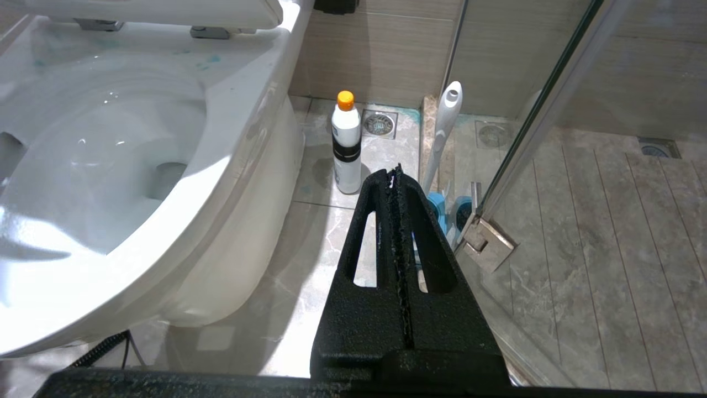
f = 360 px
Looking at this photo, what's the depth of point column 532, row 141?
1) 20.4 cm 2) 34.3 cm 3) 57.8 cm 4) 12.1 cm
2
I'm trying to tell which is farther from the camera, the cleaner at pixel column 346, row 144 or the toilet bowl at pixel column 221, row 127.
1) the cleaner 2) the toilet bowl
1
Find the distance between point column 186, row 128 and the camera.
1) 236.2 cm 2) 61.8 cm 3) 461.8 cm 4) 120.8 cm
2
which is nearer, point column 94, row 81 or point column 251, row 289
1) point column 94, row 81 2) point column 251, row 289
1
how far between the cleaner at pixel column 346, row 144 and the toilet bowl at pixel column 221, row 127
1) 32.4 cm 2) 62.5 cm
1
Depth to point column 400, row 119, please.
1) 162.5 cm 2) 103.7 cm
2
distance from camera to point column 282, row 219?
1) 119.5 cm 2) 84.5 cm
2
